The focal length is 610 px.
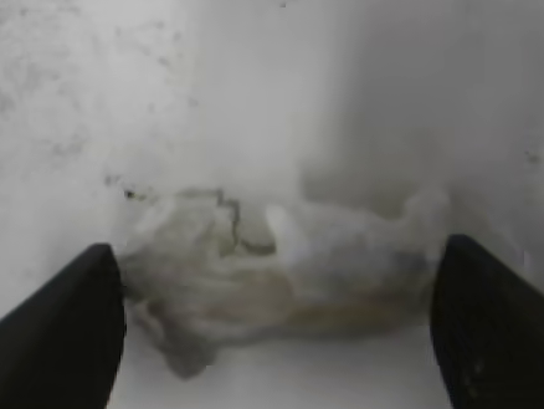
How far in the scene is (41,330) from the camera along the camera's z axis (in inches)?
3.49

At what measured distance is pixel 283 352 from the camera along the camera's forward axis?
0.457 feet

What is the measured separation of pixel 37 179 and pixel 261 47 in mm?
53

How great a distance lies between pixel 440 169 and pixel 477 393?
4.6 centimetres

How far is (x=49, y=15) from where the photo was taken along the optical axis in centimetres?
11.7

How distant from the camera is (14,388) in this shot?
0.253ft

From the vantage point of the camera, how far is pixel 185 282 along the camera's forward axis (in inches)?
4.86

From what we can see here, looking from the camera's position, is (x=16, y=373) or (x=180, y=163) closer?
(x=16, y=373)

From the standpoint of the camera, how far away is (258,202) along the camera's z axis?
0.425 ft

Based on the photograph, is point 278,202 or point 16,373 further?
point 278,202

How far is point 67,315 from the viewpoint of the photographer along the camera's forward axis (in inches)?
3.72

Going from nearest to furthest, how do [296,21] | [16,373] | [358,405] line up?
[16,373]
[296,21]
[358,405]

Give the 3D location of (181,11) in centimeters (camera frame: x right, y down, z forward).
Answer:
(-1.8, -3.7, 11.7)

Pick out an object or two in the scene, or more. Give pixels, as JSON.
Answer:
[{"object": "crumpled wad", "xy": [280, 280]}]

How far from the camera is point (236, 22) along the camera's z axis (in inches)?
4.64

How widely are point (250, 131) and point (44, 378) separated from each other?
0.061 m

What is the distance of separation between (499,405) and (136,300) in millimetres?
70

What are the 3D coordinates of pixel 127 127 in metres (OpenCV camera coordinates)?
(-0.029, -0.016, 0.124)
